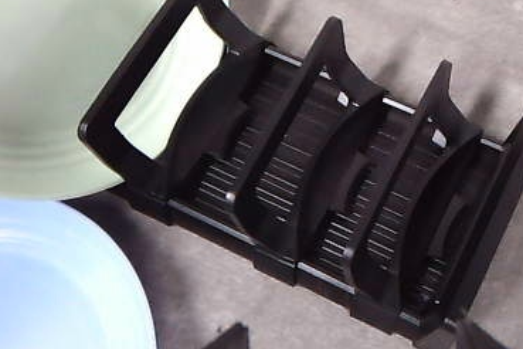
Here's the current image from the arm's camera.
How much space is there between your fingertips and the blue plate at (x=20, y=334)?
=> roughly 0.260 m
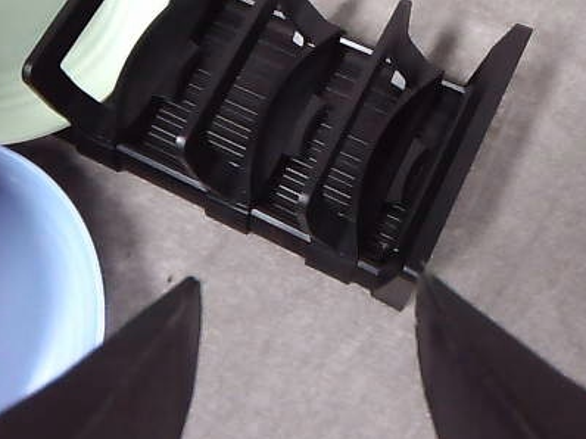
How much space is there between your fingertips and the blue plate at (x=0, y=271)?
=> roughly 0.250 m
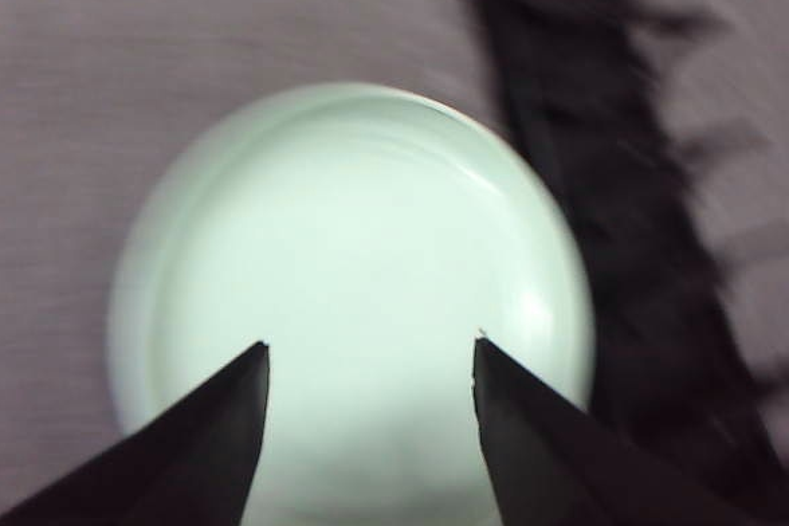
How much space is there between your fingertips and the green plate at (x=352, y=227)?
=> roughly 0.165 m
